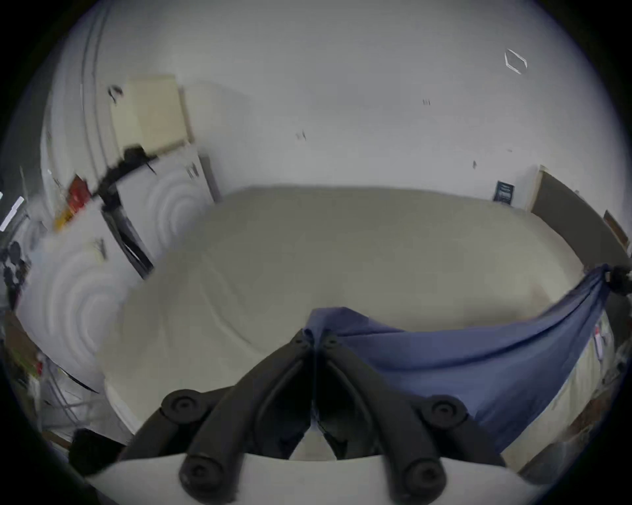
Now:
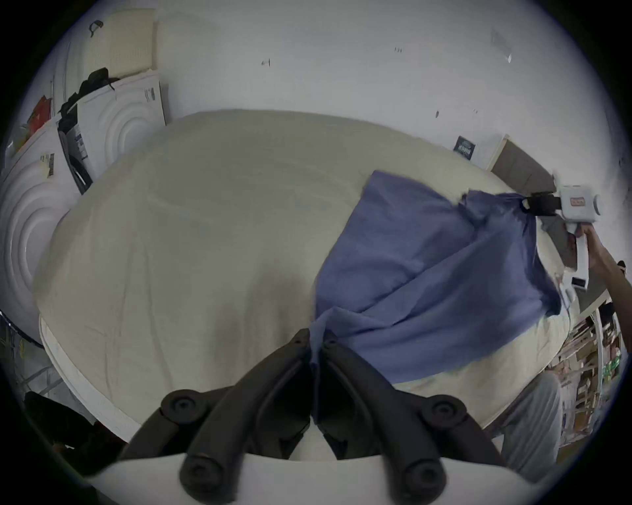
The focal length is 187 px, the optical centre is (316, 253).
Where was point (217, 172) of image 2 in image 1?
[276, 303]
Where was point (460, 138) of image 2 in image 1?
[499, 183]
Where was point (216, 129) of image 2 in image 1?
[265, 225]
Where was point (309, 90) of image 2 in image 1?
[347, 162]
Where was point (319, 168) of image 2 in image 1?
[366, 297]
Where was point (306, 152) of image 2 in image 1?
[353, 270]
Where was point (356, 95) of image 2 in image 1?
[393, 160]
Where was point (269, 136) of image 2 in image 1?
[317, 244]
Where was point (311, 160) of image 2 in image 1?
[358, 284]
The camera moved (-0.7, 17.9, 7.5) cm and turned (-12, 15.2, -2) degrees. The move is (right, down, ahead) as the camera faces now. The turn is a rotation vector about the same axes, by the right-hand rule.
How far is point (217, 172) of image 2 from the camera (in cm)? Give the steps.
Same point in image 1: (276, 303)
Lens distortion: too large to triangulate
Depth ≈ 30.2 cm
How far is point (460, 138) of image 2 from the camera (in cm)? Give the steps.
Same point in image 1: (499, 183)
Lens distortion: too large to triangulate
Depth ≈ 81.7 cm
